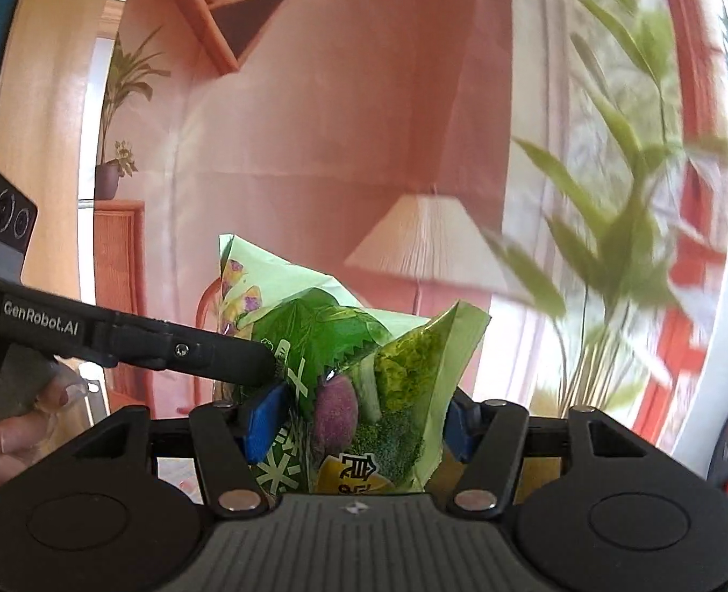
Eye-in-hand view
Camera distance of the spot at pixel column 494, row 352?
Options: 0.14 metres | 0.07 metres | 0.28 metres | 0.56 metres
0.56 metres
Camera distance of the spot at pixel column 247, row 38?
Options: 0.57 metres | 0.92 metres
0.57 metres
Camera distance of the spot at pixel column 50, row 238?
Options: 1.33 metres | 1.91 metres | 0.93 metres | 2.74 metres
0.93 metres
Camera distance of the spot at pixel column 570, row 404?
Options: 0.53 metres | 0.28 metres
0.53 metres
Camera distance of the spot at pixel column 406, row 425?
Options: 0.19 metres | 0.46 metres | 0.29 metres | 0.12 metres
0.12 metres
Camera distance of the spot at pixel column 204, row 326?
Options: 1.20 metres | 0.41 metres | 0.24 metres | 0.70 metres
0.70 metres
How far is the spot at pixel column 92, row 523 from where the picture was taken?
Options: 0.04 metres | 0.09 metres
0.04 metres
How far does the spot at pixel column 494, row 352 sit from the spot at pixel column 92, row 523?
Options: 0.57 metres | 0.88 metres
0.57 metres
